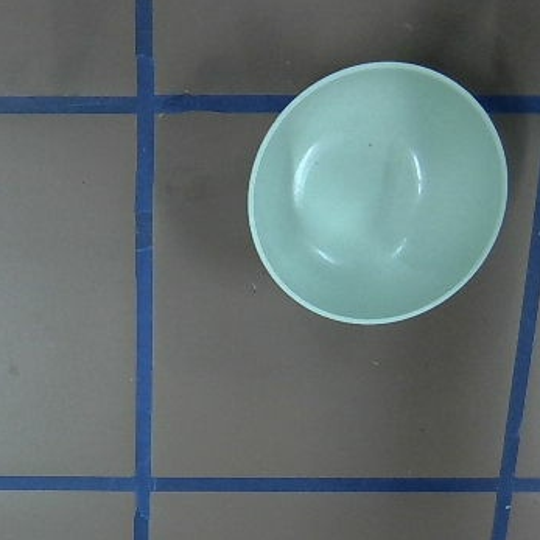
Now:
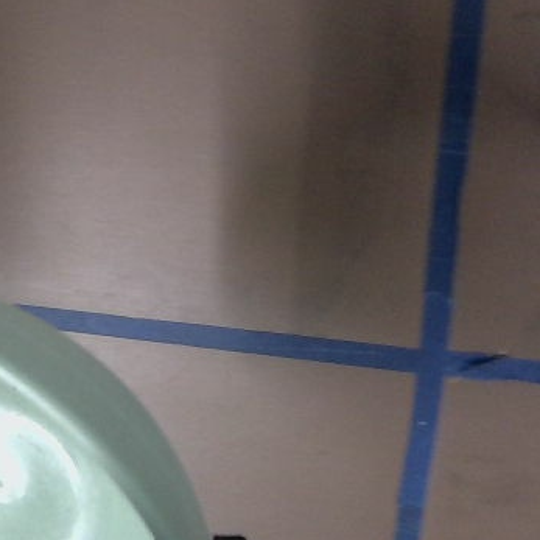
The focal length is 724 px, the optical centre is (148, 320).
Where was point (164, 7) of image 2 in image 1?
out of view
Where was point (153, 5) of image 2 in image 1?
out of view
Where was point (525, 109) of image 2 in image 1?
out of view
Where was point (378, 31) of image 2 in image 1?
out of view
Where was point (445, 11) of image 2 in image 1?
out of view
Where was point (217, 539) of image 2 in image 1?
on the gripper
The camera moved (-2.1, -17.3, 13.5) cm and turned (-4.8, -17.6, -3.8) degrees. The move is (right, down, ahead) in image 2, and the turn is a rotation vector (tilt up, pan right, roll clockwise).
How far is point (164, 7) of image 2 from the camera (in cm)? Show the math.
In image 1: out of view, so can't triangulate
Depth ≈ 26.4 cm
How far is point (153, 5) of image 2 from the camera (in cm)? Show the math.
In image 1: out of view, so can't triangulate
Depth ≈ 26.5 cm
